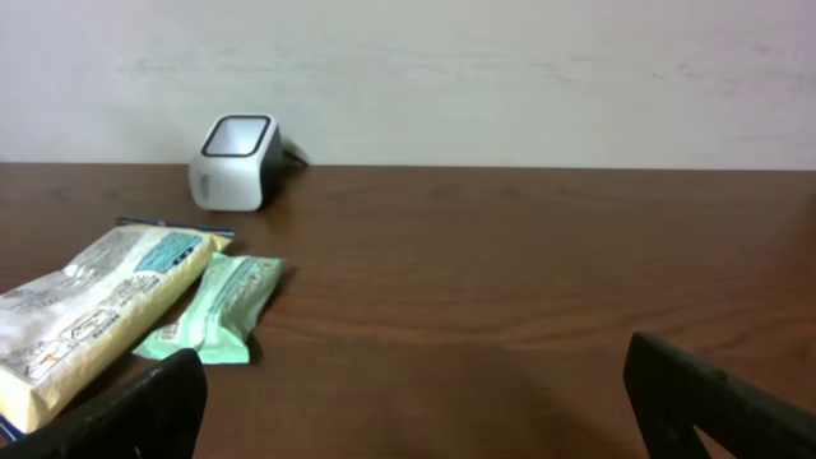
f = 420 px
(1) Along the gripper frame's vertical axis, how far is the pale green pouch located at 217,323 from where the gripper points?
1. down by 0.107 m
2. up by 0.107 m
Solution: 1
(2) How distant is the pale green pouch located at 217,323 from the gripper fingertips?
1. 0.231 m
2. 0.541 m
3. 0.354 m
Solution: 1
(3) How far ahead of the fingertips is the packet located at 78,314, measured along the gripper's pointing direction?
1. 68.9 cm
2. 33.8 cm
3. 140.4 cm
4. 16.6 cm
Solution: 4
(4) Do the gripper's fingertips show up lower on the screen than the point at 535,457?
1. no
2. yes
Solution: 1
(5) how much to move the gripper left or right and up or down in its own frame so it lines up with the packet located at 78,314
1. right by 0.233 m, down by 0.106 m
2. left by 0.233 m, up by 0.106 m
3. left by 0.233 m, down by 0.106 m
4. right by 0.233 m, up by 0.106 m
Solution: 3
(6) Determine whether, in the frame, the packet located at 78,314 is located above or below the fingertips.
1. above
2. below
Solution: 1
